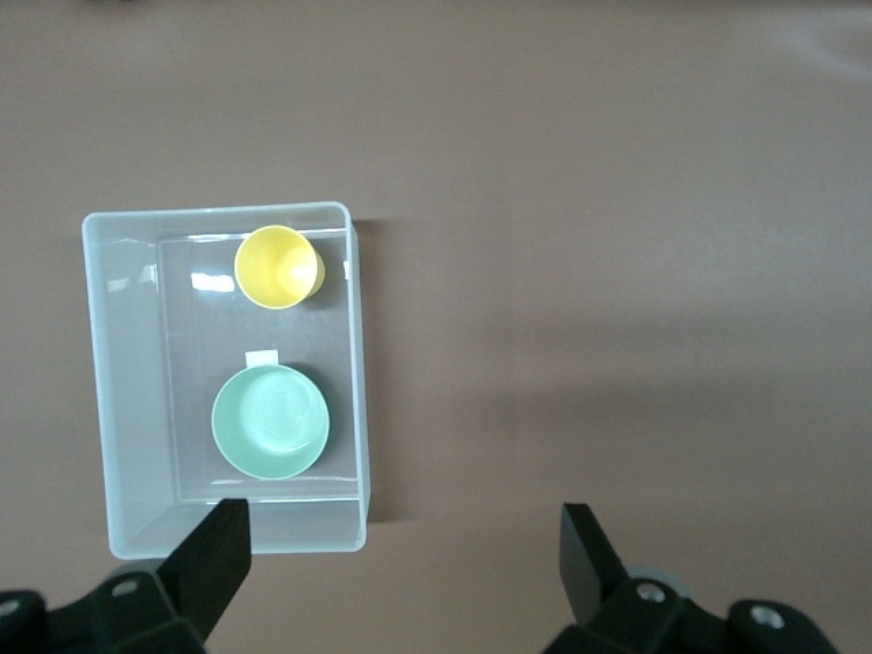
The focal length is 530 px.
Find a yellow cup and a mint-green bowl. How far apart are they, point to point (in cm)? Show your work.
Yellow cup: at (277, 266), depth ~ 56.7 cm
Mint-green bowl: at (270, 418), depth ~ 58.0 cm
Difference in the image plane ~ 16.7 cm
Depth difference = 58.0 - 56.7 = 1.3 cm
Straight-line distance = sqrt(difference in the image plane**2 + depth difference**2) = sqrt(16.7**2 + 1.3**2) = 16.8 cm
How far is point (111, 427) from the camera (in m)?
0.491
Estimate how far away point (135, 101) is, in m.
0.560
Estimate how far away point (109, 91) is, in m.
0.559
